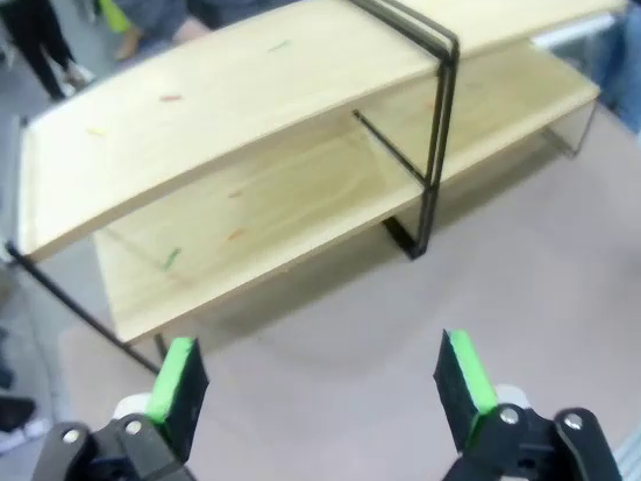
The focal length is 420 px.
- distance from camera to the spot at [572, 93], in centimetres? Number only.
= 57.9
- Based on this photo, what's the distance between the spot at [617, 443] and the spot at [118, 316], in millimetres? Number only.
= 682
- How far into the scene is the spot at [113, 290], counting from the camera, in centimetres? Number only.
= 45.8
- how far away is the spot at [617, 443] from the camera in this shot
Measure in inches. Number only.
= 17.5
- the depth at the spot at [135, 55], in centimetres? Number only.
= 250.1
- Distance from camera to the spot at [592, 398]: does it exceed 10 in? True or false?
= True
